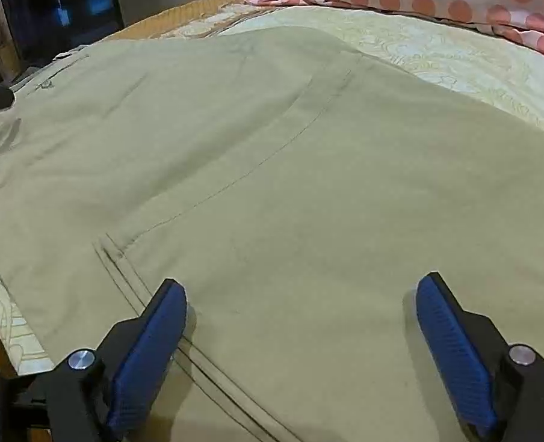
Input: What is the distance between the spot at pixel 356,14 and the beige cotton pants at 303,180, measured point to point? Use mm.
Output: 320 millimeters
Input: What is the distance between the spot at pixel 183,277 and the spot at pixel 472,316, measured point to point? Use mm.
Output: 100 millimeters
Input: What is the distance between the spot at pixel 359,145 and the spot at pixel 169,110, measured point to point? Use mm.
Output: 124 millimeters
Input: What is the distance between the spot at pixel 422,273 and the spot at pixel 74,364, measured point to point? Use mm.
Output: 109 millimeters
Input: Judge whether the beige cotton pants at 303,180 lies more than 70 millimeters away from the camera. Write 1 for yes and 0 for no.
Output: 1
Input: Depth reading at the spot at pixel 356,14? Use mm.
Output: 379 millimeters
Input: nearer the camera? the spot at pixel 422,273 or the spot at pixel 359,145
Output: the spot at pixel 422,273
